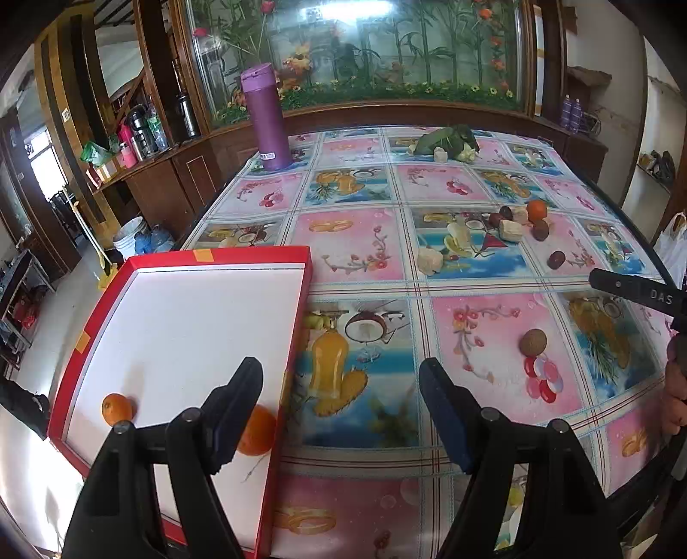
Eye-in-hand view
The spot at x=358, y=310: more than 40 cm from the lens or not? No
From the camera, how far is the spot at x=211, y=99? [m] It's about 1.033 m away.
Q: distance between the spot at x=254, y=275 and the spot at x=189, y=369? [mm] Roughly 116 mm.
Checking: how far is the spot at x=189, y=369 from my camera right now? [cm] Looks like 19.2 cm.
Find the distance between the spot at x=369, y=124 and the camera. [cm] Depth: 111.9 cm.
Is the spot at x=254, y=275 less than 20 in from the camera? Yes
